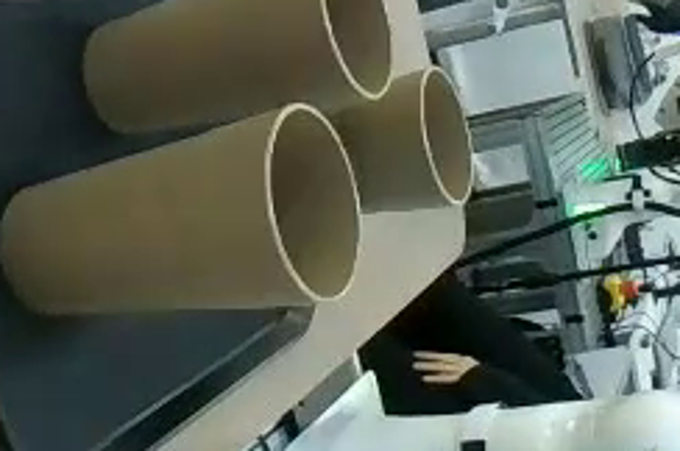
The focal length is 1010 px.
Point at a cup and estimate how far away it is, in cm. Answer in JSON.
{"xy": [291, 32], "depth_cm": 48.5}
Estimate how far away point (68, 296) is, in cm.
44.7
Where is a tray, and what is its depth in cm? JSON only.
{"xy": [79, 393], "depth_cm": 48.8}
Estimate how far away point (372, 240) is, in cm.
88.0
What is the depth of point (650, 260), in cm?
264.1
